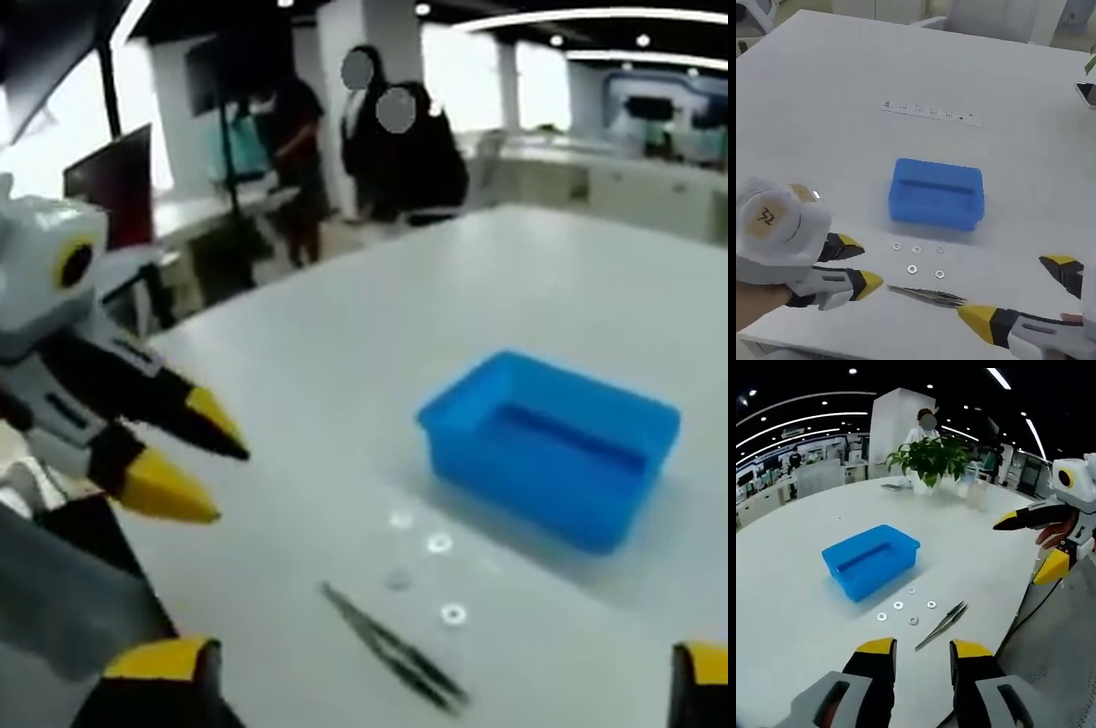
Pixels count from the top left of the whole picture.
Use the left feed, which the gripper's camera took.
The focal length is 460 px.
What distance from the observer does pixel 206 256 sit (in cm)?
273.6

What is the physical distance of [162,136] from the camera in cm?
359.9

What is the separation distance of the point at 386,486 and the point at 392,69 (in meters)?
3.792

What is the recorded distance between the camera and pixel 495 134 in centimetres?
185.6

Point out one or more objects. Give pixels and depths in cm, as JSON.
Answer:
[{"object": "tweezers", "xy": [392, 652], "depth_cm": 23.1}]

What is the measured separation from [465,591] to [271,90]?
1940 mm

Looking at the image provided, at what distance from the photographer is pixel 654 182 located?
6.540 ft

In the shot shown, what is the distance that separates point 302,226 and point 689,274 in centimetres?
208.4

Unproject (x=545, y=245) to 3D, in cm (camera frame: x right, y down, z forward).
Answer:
(35.0, -24.3, 84.9)

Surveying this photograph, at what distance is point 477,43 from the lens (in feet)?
13.963

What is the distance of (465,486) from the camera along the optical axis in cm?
33.7

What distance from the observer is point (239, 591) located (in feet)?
0.939

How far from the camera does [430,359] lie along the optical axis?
518 millimetres

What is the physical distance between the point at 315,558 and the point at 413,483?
0.098 m

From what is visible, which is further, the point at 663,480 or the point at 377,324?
the point at 377,324

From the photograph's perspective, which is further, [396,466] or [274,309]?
[274,309]

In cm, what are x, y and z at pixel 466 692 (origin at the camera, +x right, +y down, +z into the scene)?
(4.9, 17.6, 20.0)

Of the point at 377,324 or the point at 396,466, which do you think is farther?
the point at 377,324
